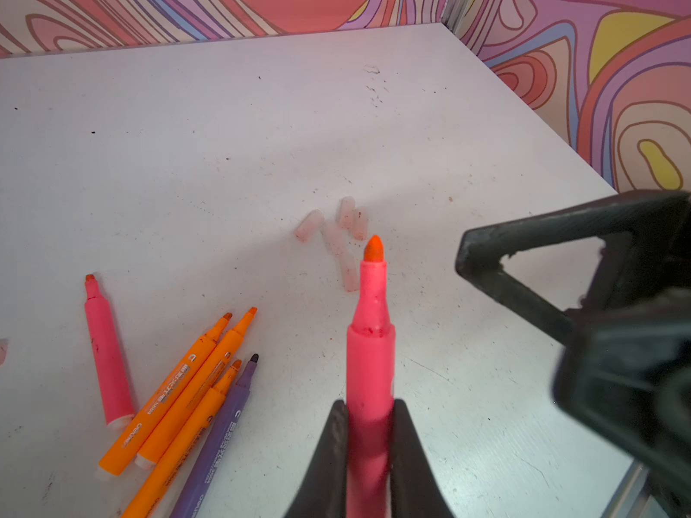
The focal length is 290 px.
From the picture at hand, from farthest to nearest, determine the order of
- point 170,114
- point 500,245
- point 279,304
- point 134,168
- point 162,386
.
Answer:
1. point 170,114
2. point 134,168
3. point 279,304
4. point 162,386
5. point 500,245

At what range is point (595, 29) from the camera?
0.461 m

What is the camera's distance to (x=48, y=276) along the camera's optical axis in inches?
10.44

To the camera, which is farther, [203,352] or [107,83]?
[107,83]

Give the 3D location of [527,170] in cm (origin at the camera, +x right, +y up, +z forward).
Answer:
(29.6, 13.5, 44.7)

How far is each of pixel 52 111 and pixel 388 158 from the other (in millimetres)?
390

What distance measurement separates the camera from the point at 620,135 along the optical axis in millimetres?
480

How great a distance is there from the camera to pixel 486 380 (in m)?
0.283

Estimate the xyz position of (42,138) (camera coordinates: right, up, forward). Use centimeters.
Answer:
(-31.5, 11.8, 32.5)

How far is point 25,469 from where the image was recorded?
0.210 metres

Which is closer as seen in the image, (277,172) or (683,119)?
(277,172)

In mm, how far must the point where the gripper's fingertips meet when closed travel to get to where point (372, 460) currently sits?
20

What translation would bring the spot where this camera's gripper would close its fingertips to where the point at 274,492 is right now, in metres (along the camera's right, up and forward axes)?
(-0.058, -0.112, 0.126)

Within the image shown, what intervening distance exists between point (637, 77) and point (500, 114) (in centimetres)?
20.9

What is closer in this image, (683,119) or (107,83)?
(107,83)

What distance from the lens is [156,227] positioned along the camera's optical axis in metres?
0.300

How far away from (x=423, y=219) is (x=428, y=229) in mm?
16

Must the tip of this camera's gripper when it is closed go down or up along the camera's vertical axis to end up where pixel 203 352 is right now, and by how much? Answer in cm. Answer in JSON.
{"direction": "down", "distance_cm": 2.1}

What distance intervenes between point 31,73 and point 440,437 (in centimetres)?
58.2

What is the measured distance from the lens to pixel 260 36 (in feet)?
1.681

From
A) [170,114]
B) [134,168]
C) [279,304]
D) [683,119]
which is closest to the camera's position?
[279,304]

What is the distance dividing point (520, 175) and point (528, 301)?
0.418 metres

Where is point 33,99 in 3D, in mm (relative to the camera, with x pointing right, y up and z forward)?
(-345, 167, 347)

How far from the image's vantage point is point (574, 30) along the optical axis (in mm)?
486

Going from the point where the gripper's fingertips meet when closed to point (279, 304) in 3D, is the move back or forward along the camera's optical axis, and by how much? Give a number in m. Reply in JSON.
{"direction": "forward", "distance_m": 0.190}

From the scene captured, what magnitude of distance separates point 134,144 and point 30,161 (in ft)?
0.288

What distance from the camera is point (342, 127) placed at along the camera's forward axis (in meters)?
0.416
